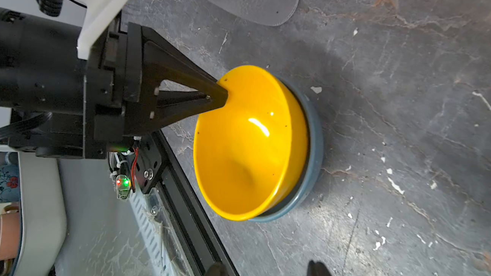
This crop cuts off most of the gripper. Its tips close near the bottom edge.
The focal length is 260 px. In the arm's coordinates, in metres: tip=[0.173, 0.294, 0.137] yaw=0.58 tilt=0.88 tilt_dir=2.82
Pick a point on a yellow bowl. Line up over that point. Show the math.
Yellow bowl: pixel (251, 136)
Going straight down, the gripper lands at: (363, 225)
Error right in the picture ≈ -0.092 m
Error up in the picture ≈ 0.071 m
Picture right, in the arm's axes = (cos(yaw), sin(yaw)) = (cos(0.58), sin(0.58)) = (0.836, 0.548)
Picture up, in the arm's axes = (-sin(yaw), cos(yaw)) = (-0.548, 0.836)
Move = error right × picture right + error up × picture up = -0.092 × (0.836, 0.548) + 0.071 × (-0.548, 0.836) = (-0.116, 0.009) m
Target = tip + move = (0.173, 0.294) + (-0.116, 0.009) = (0.057, 0.303) m
Distance to move = √((-0.116)² + 0.009²) = 0.116 m
Lined up before the move (within 0.02 m)? 0.116 ≥ 0.02, so no
